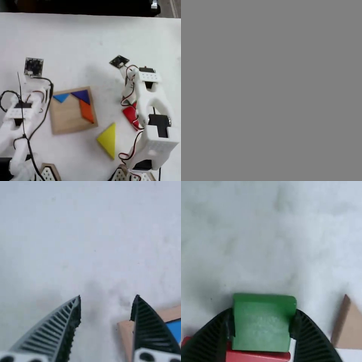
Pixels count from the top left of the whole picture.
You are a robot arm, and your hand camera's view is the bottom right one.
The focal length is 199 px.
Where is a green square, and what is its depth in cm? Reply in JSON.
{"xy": [262, 330], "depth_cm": 11.4}
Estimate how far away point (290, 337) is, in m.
0.117
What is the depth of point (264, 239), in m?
0.099
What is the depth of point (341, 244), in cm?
10.0
